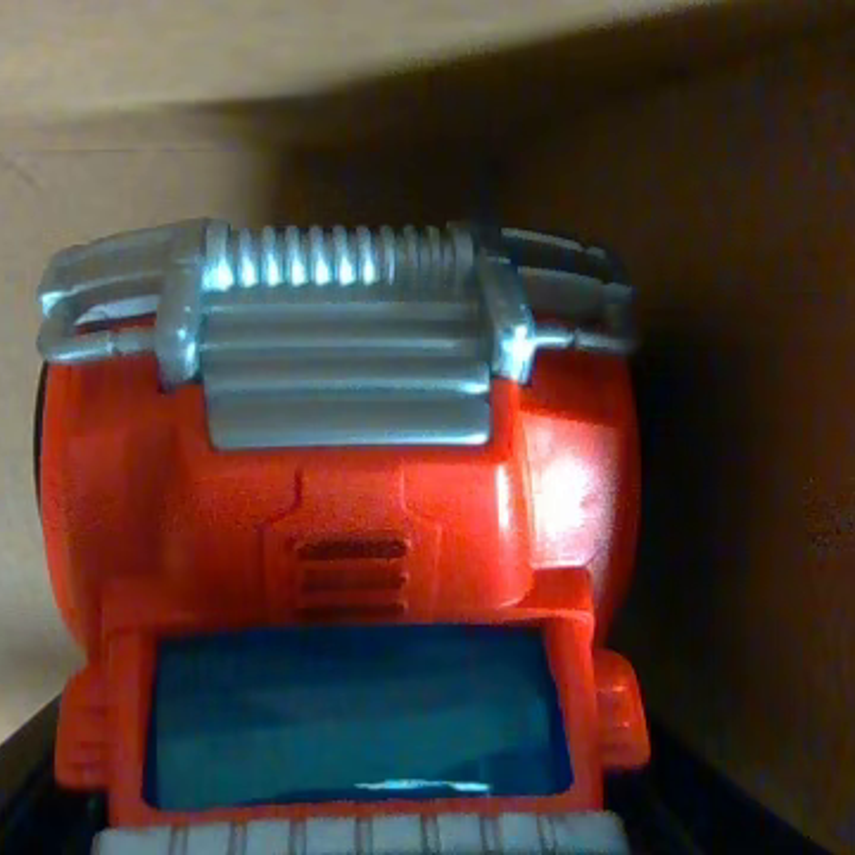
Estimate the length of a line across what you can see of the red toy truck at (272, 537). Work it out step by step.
True size ≈ 5.4 cm
Edges: (47, 541), (635, 533)
Size in the image = sqrt((635 - 47)^2 + (541 - 533)^2) = 588 px
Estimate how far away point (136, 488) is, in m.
0.065
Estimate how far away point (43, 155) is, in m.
0.126
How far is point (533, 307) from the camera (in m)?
0.071
